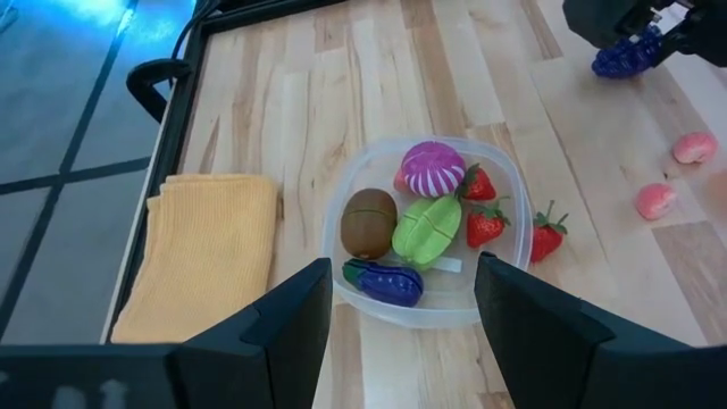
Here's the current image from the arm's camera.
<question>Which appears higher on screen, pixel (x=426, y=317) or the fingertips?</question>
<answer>The fingertips.</answer>
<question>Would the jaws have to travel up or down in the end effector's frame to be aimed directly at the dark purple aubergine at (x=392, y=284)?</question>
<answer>Down.</answer>
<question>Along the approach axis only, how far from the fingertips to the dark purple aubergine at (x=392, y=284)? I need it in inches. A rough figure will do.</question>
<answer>7 in.</answer>
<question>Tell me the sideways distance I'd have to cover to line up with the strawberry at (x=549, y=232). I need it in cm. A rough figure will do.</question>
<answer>14 cm to the right.</answer>
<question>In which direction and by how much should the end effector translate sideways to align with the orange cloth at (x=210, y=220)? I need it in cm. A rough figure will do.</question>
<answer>17 cm to the left.</answer>
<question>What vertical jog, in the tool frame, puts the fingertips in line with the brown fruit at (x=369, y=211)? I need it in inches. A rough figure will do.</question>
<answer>2 in down.</answer>
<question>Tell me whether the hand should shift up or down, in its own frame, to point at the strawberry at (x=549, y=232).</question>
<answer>Down.</answer>
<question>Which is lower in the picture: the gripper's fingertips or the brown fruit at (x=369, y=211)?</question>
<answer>The gripper's fingertips.</answer>
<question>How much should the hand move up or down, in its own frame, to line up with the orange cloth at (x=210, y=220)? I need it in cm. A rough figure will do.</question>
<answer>9 cm down.</answer>
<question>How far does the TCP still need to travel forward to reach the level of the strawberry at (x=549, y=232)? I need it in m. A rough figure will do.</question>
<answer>0.18 m.</answer>
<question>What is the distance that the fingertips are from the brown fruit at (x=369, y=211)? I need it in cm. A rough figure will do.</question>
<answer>21 cm.</answer>
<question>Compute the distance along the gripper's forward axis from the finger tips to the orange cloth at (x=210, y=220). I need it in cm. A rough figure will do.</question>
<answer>26 cm.</answer>
